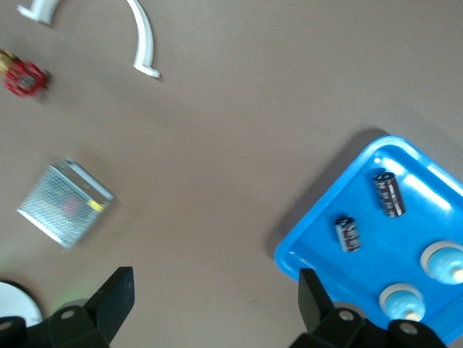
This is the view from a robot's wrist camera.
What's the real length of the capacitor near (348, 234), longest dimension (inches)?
~2.1 in
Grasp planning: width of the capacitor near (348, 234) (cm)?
~3.0 cm
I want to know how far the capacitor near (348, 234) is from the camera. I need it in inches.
~16.5 in
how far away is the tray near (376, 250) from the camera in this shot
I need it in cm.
~45.3 cm
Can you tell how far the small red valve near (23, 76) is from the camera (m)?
~0.390 m
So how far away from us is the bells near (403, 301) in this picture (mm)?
~440 mm
